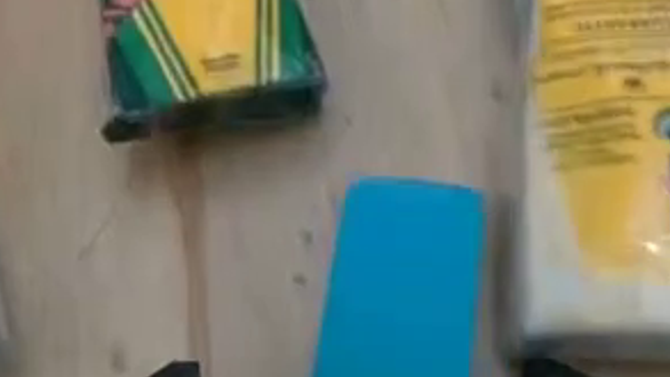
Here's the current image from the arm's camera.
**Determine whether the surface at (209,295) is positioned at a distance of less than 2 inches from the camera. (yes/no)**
no

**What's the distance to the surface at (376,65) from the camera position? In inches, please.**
approx. 5.7 inches

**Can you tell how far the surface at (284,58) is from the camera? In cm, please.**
approx. 12.7 centimetres

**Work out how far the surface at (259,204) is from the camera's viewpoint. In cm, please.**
approx. 13.0 centimetres

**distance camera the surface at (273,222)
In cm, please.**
approx. 12.8 centimetres

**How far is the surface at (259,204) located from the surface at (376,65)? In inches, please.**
approx. 1.4 inches

